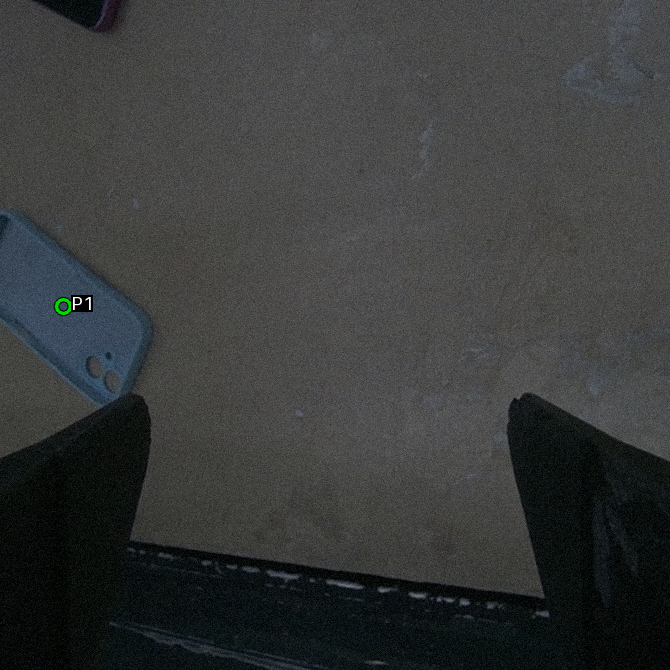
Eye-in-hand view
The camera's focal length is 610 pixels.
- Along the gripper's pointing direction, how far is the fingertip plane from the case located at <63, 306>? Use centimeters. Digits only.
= 20.0
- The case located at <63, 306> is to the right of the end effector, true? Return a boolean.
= false
